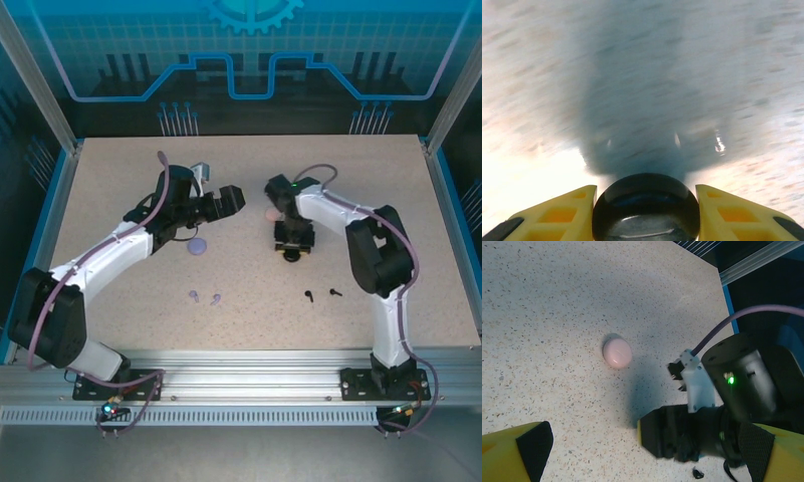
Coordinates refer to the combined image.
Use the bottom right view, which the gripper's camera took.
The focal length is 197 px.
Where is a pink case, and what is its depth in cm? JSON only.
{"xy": [617, 351], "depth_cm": 30.0}
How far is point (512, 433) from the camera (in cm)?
7.6
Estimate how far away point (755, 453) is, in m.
0.081
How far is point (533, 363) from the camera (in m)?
0.239
